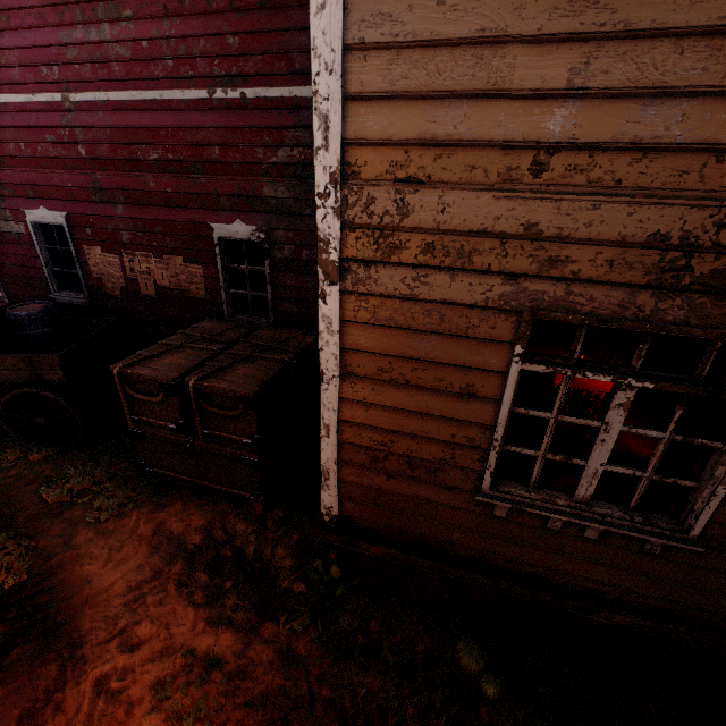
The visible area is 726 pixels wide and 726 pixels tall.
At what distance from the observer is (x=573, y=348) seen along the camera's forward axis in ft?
7.47

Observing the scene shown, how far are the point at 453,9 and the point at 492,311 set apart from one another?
151 cm

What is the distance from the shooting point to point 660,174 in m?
1.78

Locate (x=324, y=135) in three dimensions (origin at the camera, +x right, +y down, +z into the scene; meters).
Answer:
(-0.22, -1.31, 2.09)

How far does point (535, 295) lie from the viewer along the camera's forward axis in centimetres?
215

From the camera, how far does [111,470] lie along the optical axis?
17.9 feet

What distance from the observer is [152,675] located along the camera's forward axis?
3236mm

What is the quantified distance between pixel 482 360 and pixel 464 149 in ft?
4.09

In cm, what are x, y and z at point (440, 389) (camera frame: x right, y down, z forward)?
(55, 19, 258)

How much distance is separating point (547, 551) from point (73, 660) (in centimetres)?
433

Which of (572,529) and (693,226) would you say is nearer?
(693,226)

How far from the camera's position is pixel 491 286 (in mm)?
2205

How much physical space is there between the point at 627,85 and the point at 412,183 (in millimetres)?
1051

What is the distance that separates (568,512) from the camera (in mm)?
2670

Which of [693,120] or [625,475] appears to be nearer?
[693,120]

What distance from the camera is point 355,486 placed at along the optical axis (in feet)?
10.6

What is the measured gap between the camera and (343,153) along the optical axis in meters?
2.13

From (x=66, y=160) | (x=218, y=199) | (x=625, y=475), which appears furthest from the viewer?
(x=66, y=160)

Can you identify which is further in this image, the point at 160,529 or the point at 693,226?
the point at 160,529

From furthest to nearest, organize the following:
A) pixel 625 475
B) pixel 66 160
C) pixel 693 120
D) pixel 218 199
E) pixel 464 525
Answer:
pixel 66 160 → pixel 218 199 → pixel 625 475 → pixel 464 525 → pixel 693 120

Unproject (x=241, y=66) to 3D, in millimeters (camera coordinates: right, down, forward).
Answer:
(-1577, -3837, 4695)

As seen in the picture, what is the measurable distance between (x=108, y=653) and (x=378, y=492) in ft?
9.71

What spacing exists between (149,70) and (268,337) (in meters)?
4.00
